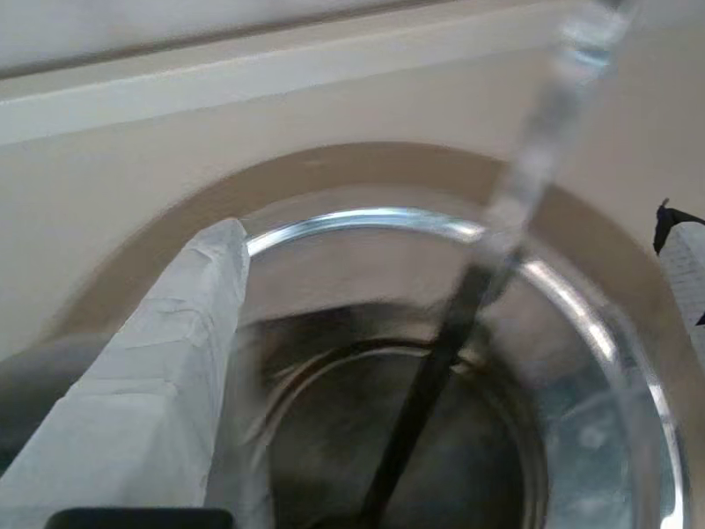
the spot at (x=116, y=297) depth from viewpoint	27 cm.
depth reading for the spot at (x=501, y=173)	27 cm.
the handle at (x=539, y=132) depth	28 cm.
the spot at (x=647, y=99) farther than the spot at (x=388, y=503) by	5 cm.
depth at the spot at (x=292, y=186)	28 cm.
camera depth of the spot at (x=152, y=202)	29 cm.
